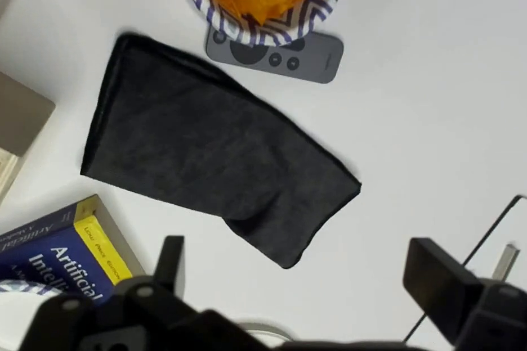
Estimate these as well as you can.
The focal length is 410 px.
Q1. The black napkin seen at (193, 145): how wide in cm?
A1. 14.0

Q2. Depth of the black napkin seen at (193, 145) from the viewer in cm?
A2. 43.6

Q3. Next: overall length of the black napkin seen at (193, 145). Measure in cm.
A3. 30.7

